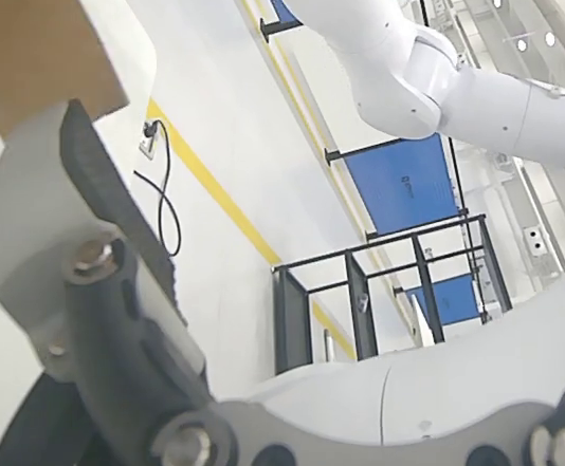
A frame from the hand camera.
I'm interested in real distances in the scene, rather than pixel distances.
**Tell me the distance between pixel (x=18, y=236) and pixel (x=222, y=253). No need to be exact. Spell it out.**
two hundred eighteen centimetres

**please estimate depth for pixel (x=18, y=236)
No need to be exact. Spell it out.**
nine centimetres

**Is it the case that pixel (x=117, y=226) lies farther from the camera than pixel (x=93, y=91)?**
no

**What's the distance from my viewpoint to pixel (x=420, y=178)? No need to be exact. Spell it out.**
four hundred fifty-nine centimetres

